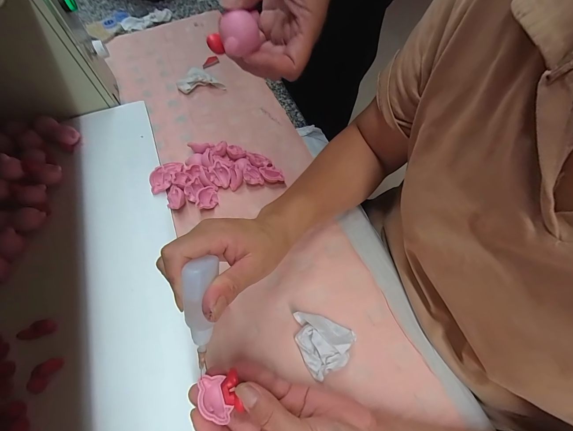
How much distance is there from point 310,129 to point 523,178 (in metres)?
0.300

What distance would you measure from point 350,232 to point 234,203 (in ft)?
0.534

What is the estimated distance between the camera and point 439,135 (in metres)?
0.230

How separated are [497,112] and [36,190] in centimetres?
51.2

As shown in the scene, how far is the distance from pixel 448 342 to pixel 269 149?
334 mm

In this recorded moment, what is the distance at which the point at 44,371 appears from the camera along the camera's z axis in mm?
270

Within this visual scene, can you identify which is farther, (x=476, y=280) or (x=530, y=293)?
(x=476, y=280)

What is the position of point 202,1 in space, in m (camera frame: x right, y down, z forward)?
(-0.206, -0.525, 0.670)

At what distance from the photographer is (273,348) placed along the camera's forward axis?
0.971ft

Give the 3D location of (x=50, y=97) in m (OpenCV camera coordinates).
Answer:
(-0.364, -0.182, 0.419)

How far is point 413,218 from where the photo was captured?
271 millimetres

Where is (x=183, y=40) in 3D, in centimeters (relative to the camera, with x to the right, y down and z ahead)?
(-22.3, -37.7, 59.0)

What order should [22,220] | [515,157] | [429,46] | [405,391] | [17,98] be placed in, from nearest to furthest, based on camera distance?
[515,157] → [429,46] → [405,391] → [22,220] → [17,98]

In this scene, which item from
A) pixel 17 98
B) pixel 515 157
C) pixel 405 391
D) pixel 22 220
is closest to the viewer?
pixel 515 157

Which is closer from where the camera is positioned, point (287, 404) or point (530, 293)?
point (530, 293)

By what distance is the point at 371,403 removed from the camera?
0.265 m

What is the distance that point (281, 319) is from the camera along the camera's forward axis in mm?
307

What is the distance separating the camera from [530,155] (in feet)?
0.569

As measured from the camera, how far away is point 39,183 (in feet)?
1.209

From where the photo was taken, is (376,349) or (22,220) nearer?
(376,349)

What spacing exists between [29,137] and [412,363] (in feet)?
1.950

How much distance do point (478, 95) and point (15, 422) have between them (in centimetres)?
48.1

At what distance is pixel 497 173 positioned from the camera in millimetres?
194
